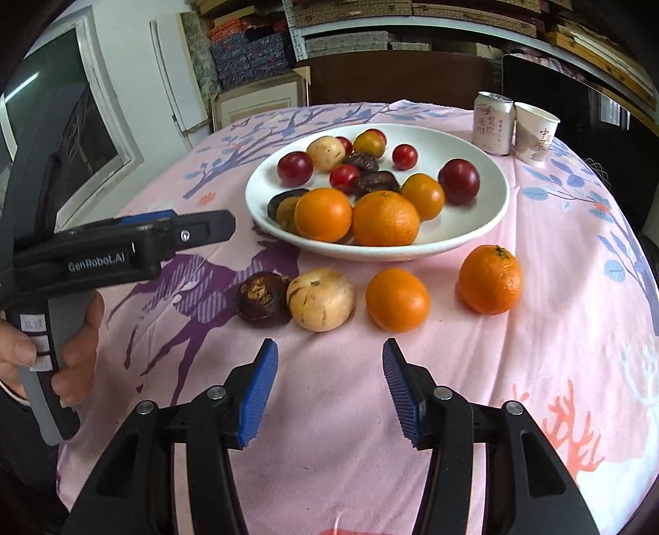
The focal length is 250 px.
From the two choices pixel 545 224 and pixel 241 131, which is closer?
pixel 545 224

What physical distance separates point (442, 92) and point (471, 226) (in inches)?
39.82

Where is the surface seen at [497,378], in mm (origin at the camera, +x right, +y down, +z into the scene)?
(97, 57, 116)

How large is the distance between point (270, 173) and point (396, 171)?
0.140 m

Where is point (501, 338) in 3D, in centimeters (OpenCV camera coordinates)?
(10.7, 3.7, 13.1)

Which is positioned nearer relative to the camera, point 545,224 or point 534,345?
point 534,345

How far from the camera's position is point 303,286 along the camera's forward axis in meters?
0.149

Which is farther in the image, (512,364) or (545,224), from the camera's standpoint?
(545,224)

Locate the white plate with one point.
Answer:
(474,231)

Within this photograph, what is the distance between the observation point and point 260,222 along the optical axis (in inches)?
7.19

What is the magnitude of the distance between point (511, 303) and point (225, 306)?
0.202m

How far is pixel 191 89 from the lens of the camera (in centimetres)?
98.8

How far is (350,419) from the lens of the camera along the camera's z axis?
0.400 feet

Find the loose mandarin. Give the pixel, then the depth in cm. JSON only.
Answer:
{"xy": [398, 299], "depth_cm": 13.5}

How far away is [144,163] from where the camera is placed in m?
0.959

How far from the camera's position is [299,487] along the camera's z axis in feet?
0.324

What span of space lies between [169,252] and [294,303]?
0.074 meters

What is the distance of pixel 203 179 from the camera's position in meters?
0.355

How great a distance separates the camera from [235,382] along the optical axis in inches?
3.30
